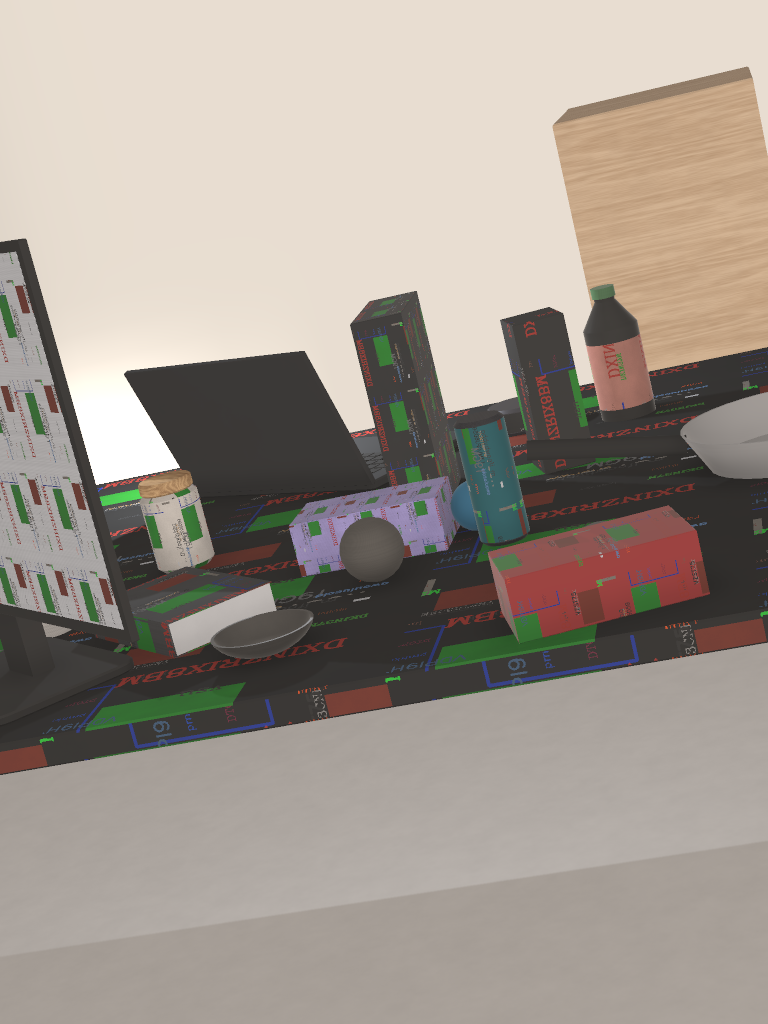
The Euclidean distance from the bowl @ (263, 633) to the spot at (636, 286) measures 10.7 feet.
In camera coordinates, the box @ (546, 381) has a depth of 7.4 feet.
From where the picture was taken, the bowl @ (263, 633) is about 6.2 feet away.
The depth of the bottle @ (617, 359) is 8.0 feet.
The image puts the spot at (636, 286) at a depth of 16.4 feet.
